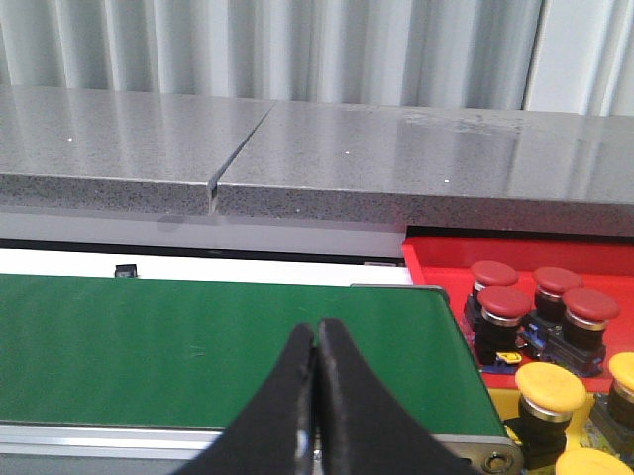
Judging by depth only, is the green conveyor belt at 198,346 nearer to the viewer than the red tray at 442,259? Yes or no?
Yes
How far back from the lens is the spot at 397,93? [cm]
106.5 cm
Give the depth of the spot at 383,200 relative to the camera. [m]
0.526 m
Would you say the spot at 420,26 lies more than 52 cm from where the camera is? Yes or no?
Yes
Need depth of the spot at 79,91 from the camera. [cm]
104.7 cm
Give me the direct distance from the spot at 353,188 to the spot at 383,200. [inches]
1.4 in
